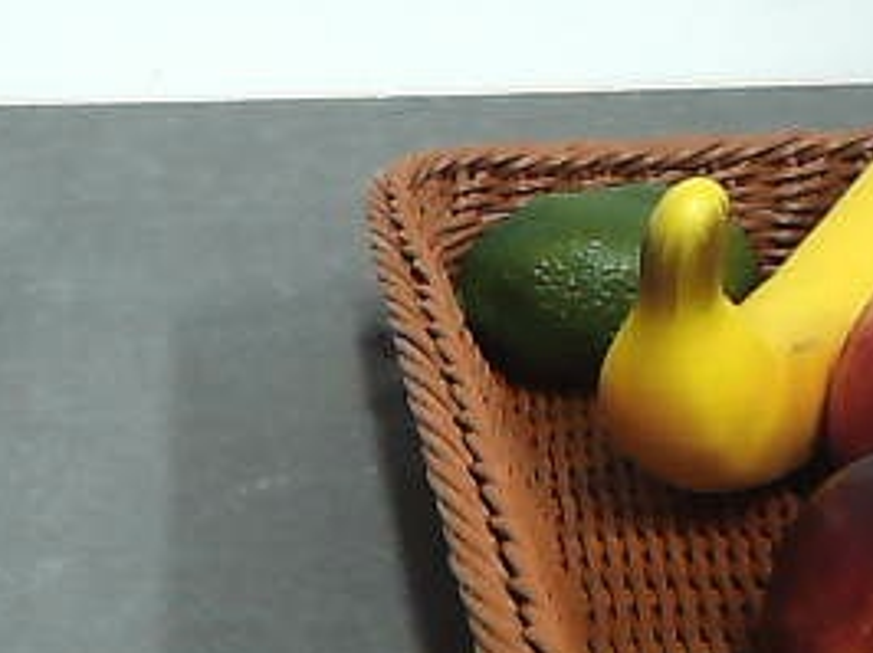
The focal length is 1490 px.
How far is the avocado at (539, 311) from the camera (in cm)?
41.3
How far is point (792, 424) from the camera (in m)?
0.348
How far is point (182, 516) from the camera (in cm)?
39.8
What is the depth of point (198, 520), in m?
0.396
